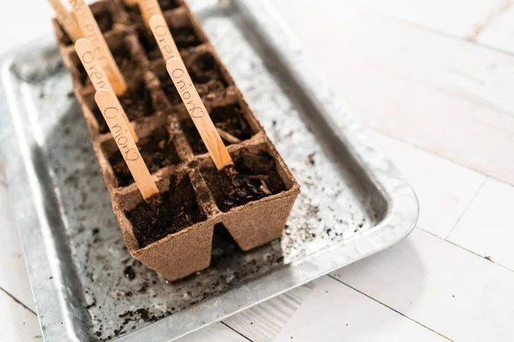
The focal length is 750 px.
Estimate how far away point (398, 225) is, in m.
0.539
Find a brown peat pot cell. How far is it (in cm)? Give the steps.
Position in the image: (244, 180)
Edges: (211, 190), (276, 171)
Apparent size = √((276 − 211)² + (190 − 171)²) = 68 px
Real size ≈ 4.7 cm
Distance = focal length × real size / apparent size = 750 × 4.7 / 68 = 51.8 cm
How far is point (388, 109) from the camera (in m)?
0.634
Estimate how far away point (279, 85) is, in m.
0.645
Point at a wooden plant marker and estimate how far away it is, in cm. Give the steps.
Position in the image: (198, 113)
Edges: (170, 58), (225, 166)
Apparent size = √((225 − 170)² + (166 − 58)²) = 121 px
Real size ≈ 8.0 cm
Distance = focal length × real size / apparent size = 750 × 8.0 / 121 = 49.6 cm
